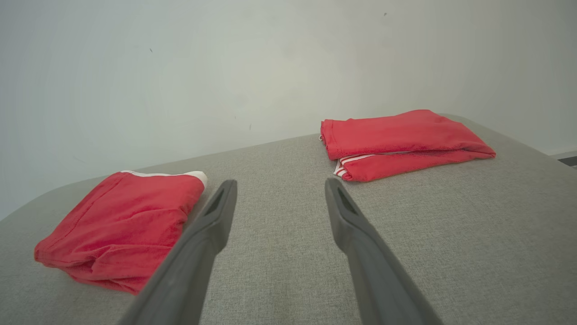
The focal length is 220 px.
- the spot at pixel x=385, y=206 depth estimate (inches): 9.7
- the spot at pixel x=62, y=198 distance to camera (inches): 16.5
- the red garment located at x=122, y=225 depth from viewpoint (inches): 9.1
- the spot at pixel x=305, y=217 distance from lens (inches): 9.9
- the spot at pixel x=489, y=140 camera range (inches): 13.4
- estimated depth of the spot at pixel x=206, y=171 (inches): 15.8
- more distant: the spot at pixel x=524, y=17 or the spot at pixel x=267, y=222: spot at pixel x=524, y=17
